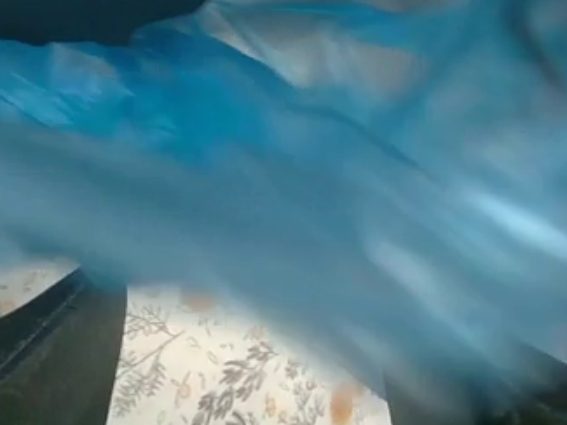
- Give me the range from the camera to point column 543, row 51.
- 14.0cm
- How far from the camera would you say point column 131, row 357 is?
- 43.6cm
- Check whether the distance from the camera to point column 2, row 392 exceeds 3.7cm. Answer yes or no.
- yes
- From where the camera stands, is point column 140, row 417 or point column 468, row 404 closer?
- point column 468, row 404
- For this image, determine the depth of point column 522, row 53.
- 14.1cm
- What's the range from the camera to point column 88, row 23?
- 24.9cm
